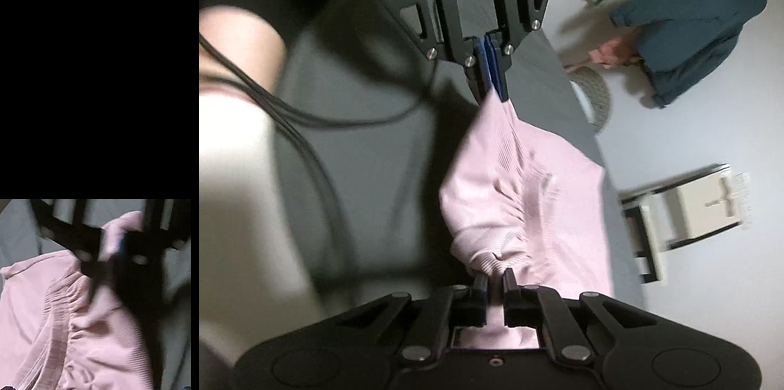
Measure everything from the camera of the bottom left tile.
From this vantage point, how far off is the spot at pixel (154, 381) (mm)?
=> 207 mm.
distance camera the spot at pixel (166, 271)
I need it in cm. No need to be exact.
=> About 23 cm from the camera.
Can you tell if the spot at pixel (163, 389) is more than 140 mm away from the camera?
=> Yes.
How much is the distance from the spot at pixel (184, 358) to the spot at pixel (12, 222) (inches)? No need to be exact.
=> 25 in or so.
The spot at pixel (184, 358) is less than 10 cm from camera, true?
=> No.
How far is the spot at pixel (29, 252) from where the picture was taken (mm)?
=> Maybe 529 mm.
